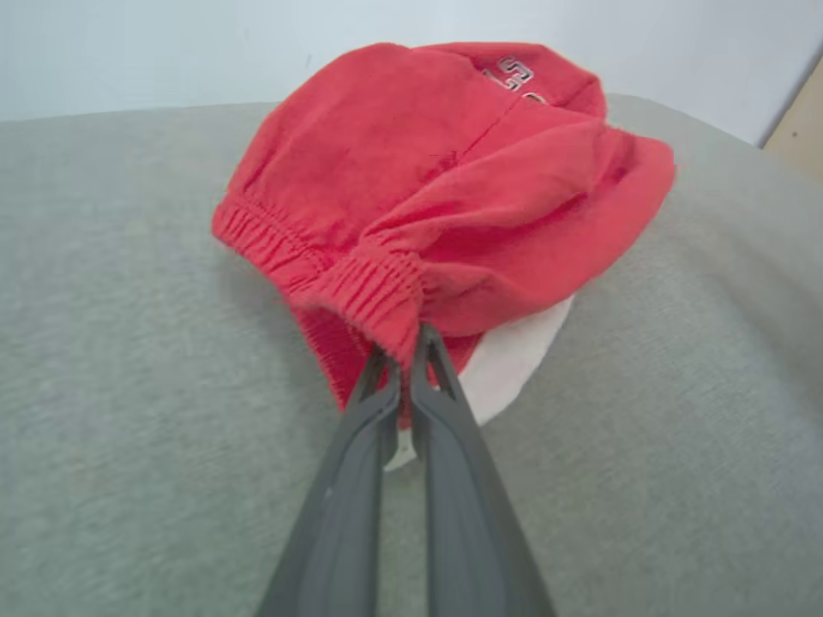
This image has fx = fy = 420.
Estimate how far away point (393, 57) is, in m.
0.18
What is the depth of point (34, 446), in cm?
12.9
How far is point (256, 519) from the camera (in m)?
0.13
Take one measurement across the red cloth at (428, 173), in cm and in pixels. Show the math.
Physical span ≈ 13.3 cm
Edges: (342, 56), (531, 313)
Apparent span = √((531 - 342)² + (313 - 56)²) = 319 px
